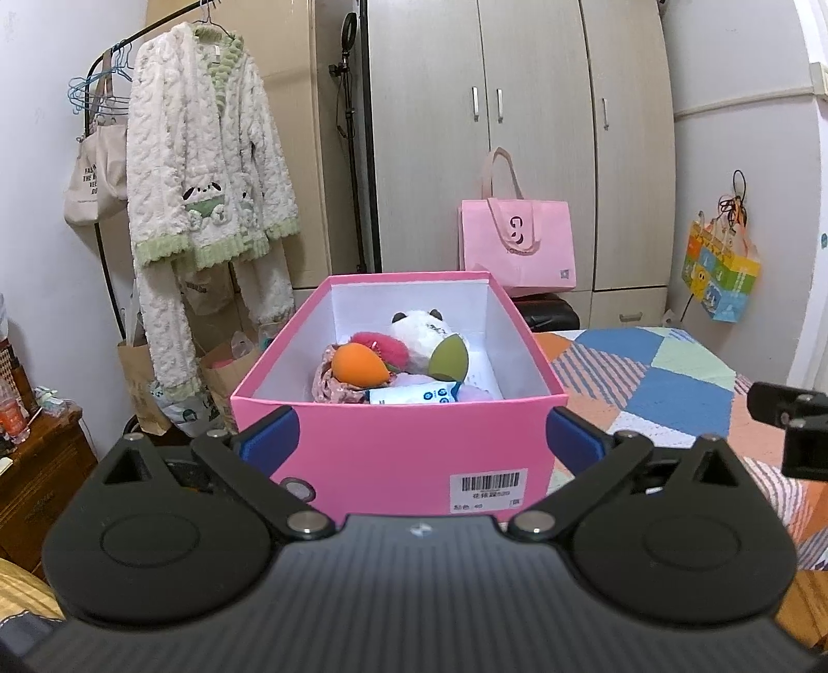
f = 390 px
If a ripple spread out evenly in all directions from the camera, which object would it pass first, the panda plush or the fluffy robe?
the panda plush
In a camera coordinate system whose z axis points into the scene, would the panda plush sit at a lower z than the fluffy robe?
yes
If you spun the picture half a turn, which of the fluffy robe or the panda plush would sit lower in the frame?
the fluffy robe
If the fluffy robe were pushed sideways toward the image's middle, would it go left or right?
right
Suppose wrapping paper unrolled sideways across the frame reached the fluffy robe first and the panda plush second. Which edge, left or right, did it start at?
left
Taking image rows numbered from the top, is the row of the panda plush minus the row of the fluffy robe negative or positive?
positive
